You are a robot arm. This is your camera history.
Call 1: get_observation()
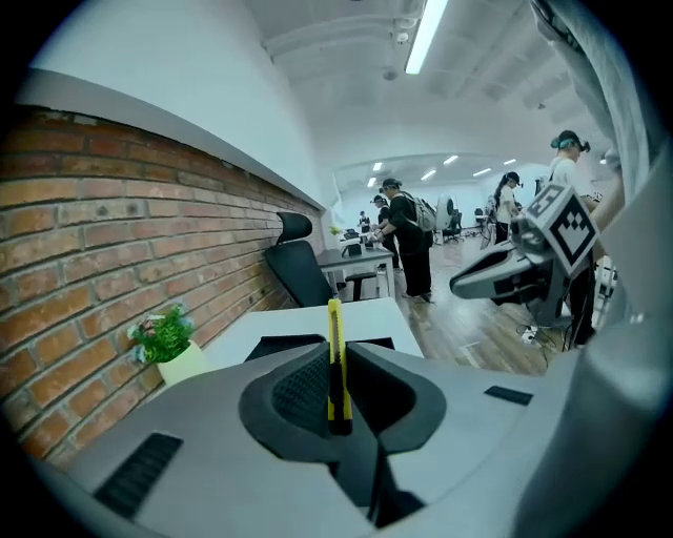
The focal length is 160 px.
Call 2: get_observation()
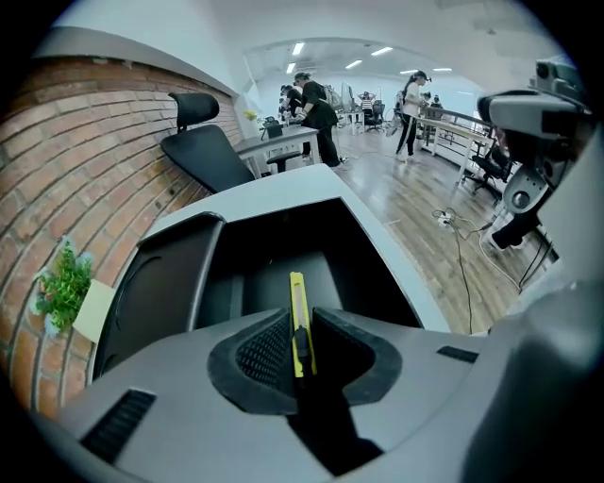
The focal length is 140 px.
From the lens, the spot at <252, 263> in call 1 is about 76 centimeters away.
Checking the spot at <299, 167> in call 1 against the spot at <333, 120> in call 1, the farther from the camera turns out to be the spot at <333, 120> in call 1.
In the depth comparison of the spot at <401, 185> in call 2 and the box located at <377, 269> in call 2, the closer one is the box located at <377, 269> in call 2.
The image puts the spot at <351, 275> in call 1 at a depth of 129 centimeters.
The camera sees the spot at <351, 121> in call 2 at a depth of 368 centimeters.
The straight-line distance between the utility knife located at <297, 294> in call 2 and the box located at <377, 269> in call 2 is 8 centimeters.
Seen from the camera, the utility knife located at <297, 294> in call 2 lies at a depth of 13 centimeters.
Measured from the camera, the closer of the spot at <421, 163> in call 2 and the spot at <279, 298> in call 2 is the spot at <279, 298> in call 2.
